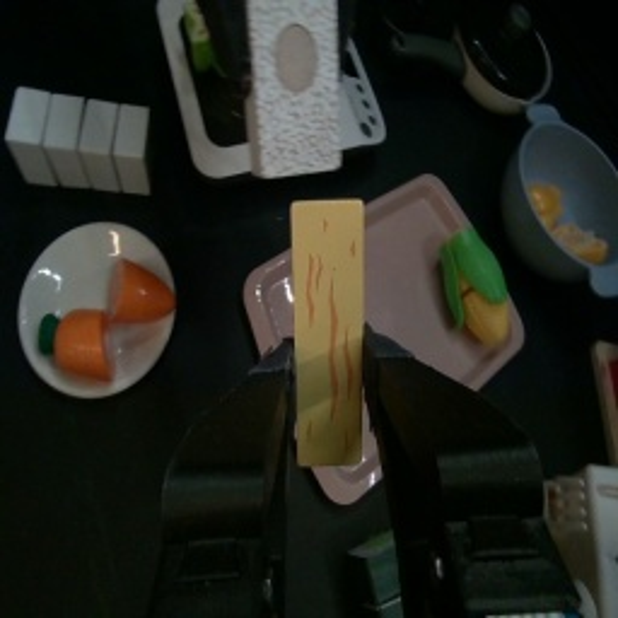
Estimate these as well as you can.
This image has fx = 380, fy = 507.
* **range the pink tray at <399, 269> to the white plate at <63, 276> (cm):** 28.5
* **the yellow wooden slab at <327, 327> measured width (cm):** 2.3
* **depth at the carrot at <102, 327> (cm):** 26.2
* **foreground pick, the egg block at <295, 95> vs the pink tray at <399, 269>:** egg block
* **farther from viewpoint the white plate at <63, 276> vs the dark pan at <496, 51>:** dark pan
